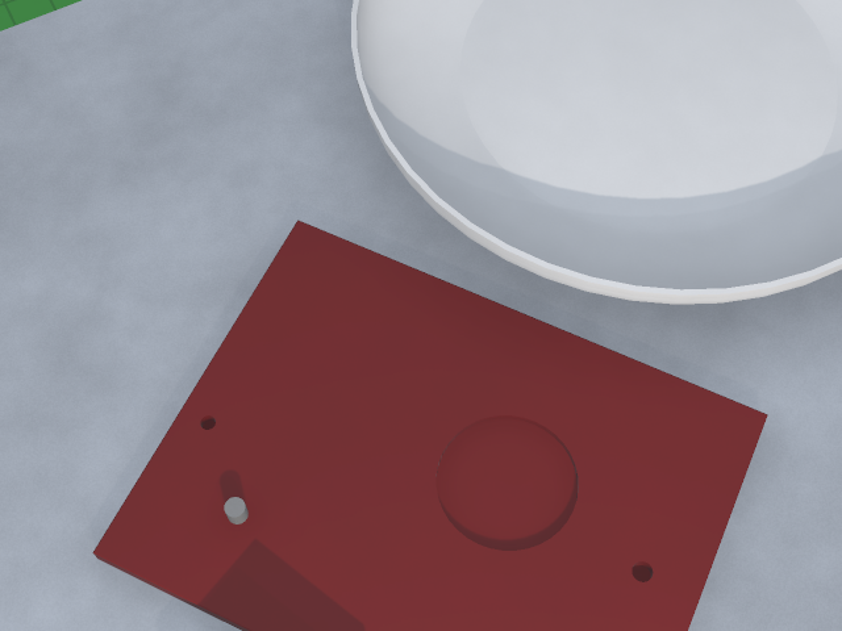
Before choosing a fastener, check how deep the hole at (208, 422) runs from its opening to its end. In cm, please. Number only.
0.5
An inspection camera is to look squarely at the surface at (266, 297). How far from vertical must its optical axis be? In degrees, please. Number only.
0
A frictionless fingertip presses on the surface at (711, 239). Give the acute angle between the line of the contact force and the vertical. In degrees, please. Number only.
16
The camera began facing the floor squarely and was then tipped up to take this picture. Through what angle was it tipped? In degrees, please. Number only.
27
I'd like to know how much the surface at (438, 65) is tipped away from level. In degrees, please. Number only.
16
